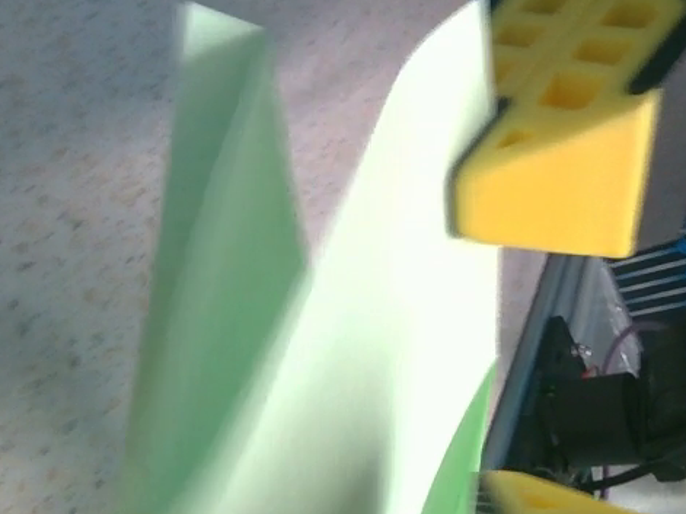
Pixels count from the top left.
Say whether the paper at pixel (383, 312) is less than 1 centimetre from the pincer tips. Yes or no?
no
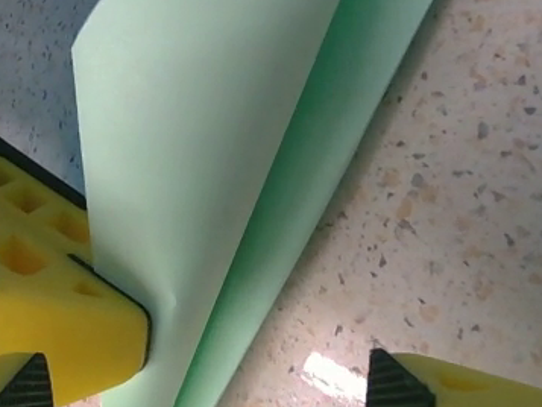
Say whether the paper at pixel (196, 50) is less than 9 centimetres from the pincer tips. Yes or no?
yes
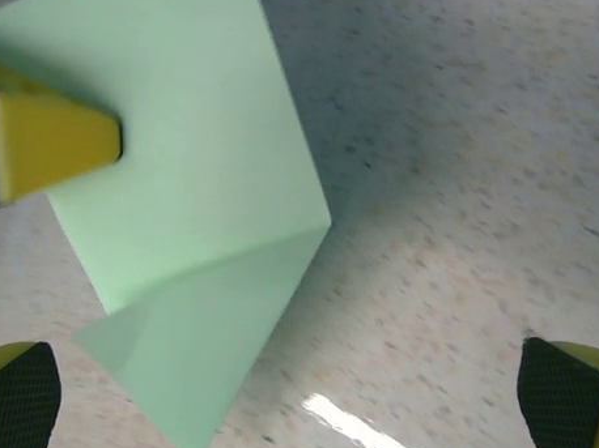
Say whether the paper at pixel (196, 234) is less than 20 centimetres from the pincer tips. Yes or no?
yes
